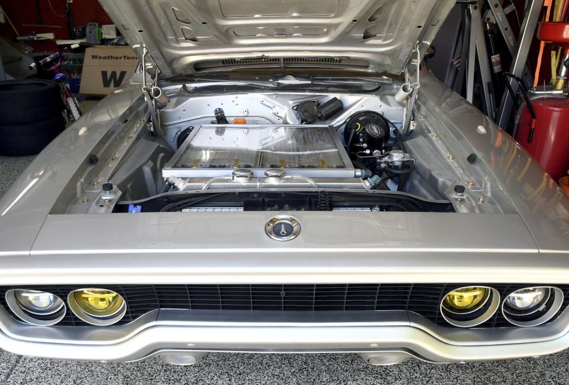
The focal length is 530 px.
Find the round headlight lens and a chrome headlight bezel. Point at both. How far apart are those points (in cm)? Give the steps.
Round headlight lens: pixel (532, 305), depth ≈ 151.7 cm
Chrome headlight bezel: pixel (35, 312), depth ≈ 150.9 cm
Difference in the image plane ≈ 142.1 cm
Depth difference = 151.7 - 150.9 = 0.8 cm
Straight-line distance = sqrt(difference in the image plane^2 + depth difference^2) = sqrt(142.1^2 + 0.8^2) = 142.1 cm
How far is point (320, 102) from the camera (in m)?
2.391
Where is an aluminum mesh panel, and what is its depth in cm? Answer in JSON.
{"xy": [259, 151], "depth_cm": 204.0}
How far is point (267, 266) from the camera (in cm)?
136.3
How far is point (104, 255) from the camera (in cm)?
139.1
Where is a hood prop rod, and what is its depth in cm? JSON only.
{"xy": [153, 94], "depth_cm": 215.3}
